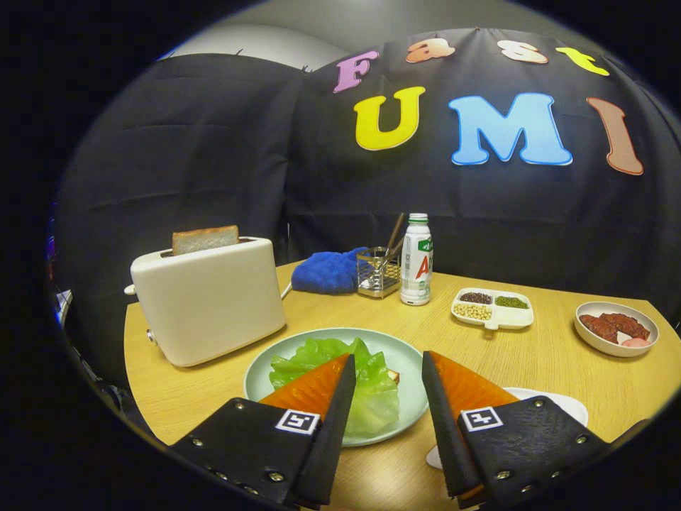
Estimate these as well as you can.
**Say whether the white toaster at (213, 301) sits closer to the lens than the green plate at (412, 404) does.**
no

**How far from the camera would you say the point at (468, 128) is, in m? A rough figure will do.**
About 0.50 m.

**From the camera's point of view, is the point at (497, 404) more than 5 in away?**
no

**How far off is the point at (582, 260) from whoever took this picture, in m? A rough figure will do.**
Around 0.34 m.

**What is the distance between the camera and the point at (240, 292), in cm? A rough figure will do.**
I'd estimate 30 cm.

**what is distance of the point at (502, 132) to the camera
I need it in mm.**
427 mm, roughly.

